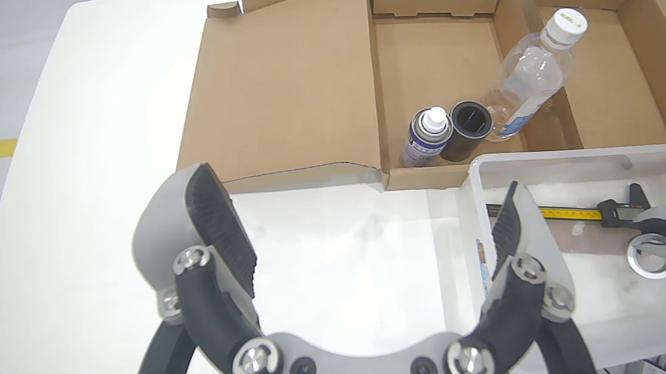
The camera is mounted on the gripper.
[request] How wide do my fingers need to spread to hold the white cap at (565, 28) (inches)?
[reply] 1.1 in
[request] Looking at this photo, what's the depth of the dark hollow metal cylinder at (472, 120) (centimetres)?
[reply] 34.0 cm
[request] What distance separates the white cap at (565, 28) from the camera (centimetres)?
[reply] 23.5 cm
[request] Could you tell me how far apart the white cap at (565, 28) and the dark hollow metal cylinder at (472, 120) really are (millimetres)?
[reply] 129 mm
